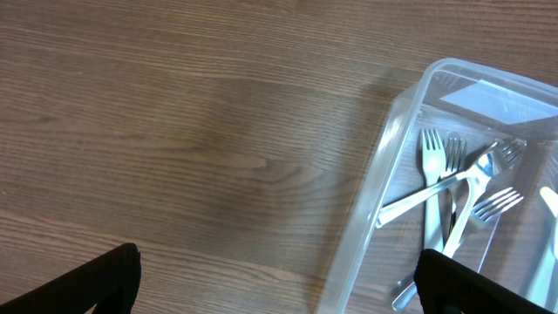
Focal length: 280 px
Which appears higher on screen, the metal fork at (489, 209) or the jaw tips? the metal fork at (489, 209)
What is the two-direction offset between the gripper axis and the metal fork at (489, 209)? right: 24.1 cm, down: 12.4 cm
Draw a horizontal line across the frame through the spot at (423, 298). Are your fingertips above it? yes
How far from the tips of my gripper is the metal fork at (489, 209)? 33.4 cm
